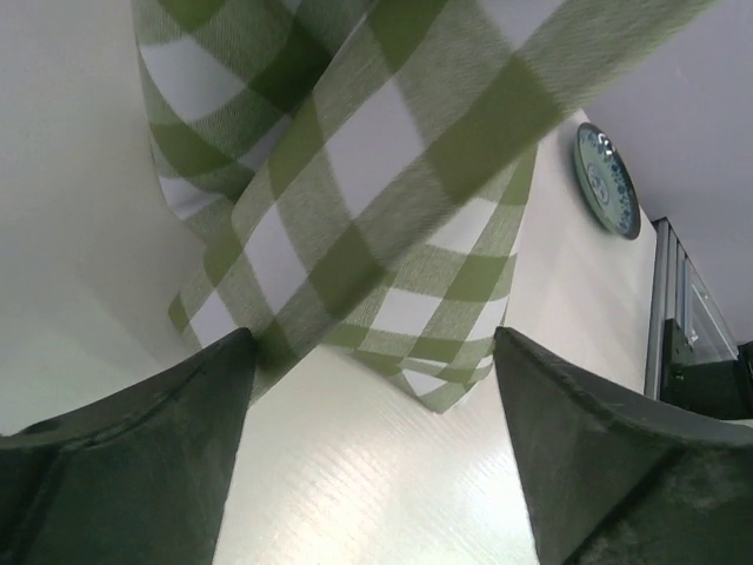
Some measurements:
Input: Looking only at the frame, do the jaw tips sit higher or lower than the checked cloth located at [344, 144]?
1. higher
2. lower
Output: 2
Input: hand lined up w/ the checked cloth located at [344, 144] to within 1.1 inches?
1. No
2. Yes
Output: 1
